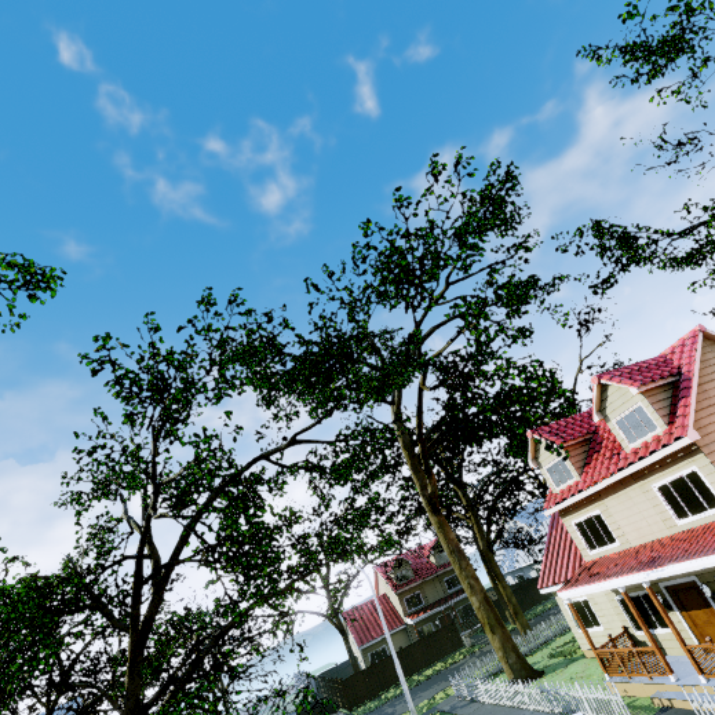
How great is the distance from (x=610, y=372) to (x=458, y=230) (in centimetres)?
875

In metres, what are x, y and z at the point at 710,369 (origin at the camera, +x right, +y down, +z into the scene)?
(12.83, 0.43, 15.21)

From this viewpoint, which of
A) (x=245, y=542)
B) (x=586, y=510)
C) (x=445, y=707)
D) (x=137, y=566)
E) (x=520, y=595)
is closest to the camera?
(x=245, y=542)

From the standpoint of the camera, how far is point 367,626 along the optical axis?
4756cm

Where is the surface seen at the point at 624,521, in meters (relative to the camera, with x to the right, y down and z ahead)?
(10.20, 6.18, 16.51)

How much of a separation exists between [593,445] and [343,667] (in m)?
52.9

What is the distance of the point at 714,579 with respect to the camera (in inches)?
541

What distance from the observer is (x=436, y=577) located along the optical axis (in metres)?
49.5

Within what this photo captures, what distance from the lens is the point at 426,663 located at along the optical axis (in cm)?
4087

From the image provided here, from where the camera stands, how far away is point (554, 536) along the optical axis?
2378 centimetres

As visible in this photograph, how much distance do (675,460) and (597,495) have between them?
13.5ft

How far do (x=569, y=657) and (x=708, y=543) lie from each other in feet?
49.4

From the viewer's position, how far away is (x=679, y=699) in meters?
13.2

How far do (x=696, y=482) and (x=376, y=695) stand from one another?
3639 centimetres

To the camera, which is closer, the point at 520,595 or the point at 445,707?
the point at 445,707

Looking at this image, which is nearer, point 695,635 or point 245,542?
point 245,542

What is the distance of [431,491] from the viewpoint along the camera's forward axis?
1072 inches

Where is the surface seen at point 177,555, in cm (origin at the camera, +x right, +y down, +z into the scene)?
(-470, 520, 1240)

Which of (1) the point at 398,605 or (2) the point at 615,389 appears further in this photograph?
(1) the point at 398,605

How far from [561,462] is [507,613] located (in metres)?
29.2

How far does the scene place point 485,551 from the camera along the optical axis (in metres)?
33.4

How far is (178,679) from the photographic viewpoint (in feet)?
36.4

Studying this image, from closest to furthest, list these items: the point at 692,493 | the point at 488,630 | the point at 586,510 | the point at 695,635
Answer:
the point at 692,493, the point at 695,635, the point at 586,510, the point at 488,630
